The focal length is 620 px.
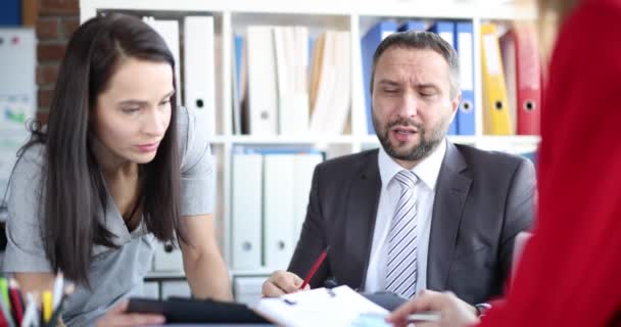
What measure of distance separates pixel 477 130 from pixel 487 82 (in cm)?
18

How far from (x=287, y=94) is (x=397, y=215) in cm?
78

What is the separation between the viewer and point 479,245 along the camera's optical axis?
1.51m

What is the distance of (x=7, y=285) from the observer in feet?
2.54

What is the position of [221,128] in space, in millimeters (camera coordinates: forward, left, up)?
(2232, 322, 127)

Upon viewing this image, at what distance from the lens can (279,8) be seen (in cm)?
221

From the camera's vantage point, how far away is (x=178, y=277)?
2207mm

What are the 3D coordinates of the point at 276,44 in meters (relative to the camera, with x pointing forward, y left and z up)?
(2.18, 0.12, 0.42)

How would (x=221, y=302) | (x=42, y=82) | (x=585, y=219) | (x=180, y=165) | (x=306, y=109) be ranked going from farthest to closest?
1. (x=42, y=82)
2. (x=306, y=109)
3. (x=180, y=165)
4. (x=221, y=302)
5. (x=585, y=219)

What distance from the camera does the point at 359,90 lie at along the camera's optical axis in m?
2.23

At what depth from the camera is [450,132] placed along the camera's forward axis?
2.27 meters

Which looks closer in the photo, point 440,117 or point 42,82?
point 440,117

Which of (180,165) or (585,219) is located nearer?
(585,219)

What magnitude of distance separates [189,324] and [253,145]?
1.58 m

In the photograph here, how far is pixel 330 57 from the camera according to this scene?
7.29ft

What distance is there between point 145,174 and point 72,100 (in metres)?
0.28

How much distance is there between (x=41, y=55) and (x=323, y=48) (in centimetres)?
122

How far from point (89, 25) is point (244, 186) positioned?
3.17ft

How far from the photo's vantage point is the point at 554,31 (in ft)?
1.84

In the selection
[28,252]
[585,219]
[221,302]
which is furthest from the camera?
[28,252]

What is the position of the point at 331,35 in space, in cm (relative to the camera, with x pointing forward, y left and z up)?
(222, -8, 46)

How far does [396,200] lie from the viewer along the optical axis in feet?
5.29
